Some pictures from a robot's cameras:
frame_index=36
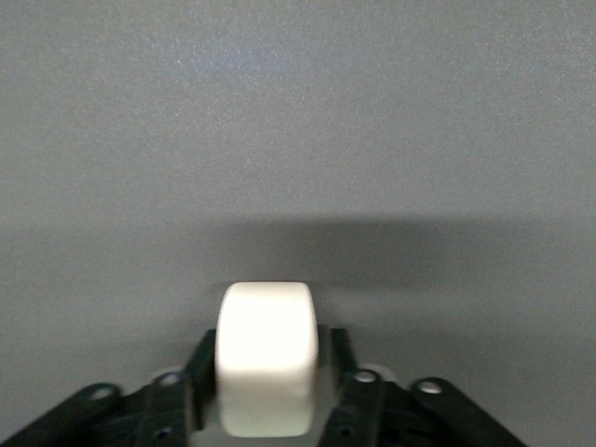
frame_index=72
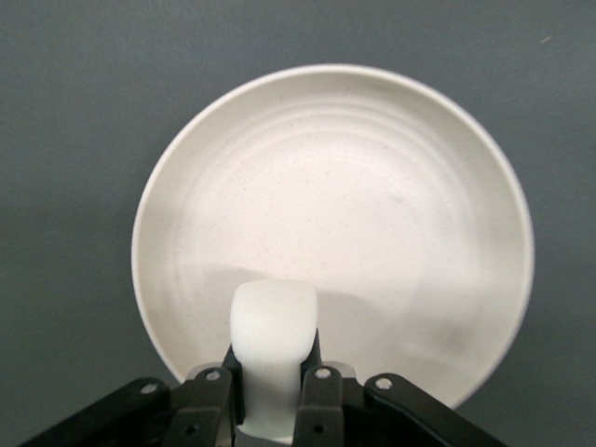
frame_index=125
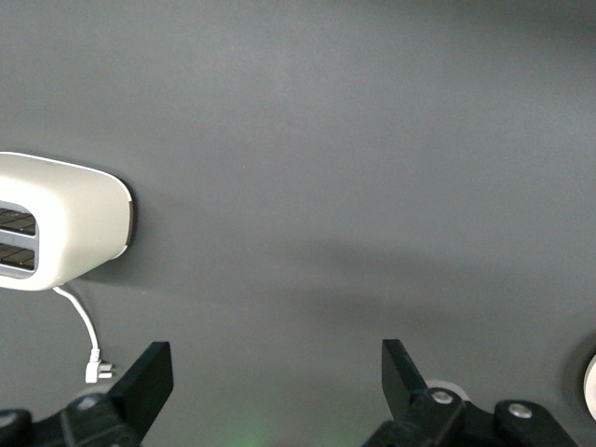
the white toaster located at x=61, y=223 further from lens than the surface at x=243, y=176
Nope
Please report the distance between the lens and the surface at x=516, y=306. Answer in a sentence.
Looking through the camera, the surface at x=516, y=306 is about 549 millimeters away.
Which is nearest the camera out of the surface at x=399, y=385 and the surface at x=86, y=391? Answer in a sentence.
Comparing the surface at x=399, y=385 with the surface at x=86, y=391, the nearer to the camera is the surface at x=399, y=385.
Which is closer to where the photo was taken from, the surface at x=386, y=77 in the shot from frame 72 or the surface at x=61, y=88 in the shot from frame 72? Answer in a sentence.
Between the surface at x=386, y=77 in the shot from frame 72 and the surface at x=61, y=88 in the shot from frame 72, the one closer to the camera is the surface at x=386, y=77 in the shot from frame 72.
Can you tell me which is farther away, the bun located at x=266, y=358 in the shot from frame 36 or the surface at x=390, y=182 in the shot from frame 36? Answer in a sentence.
Comparing how far the bun located at x=266, y=358 in the shot from frame 36 and the surface at x=390, y=182 in the shot from frame 36 are from the camera, the farther is the surface at x=390, y=182 in the shot from frame 36.
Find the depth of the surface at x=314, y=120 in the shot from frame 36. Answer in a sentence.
The estimated depth of the surface at x=314, y=120 in the shot from frame 36 from the camera is 144 millimeters.
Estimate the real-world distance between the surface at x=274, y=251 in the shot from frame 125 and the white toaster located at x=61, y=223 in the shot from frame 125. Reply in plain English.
Straight-line distance, the surface at x=274, y=251 in the shot from frame 125 to the white toaster located at x=61, y=223 in the shot from frame 125: 276 millimeters.
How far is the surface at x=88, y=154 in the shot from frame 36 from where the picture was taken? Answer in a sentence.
Along the camera's viewing axis, the surface at x=88, y=154 in the shot from frame 36 is 146 millimeters out.
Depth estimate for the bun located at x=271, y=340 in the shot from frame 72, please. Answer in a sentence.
The bun located at x=271, y=340 in the shot from frame 72 lies at roughly 127 millimeters from the camera.
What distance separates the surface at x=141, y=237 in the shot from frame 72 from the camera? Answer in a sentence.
The camera depth at the surface at x=141, y=237 in the shot from frame 72 is 185 millimeters.
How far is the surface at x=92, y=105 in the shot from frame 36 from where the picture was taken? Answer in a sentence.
The camera sees the surface at x=92, y=105 in the shot from frame 36 at a depth of 143 millimeters.
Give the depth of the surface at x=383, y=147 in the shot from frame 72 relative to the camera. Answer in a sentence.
Looking through the camera, the surface at x=383, y=147 in the shot from frame 72 is about 192 millimeters away.
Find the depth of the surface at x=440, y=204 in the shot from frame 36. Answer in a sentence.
Measured from the camera, the surface at x=440, y=204 in the shot from frame 36 is 150 millimeters away.
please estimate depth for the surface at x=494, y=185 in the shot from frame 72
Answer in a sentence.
By my estimate, the surface at x=494, y=185 in the shot from frame 72 is 179 millimeters from the camera.
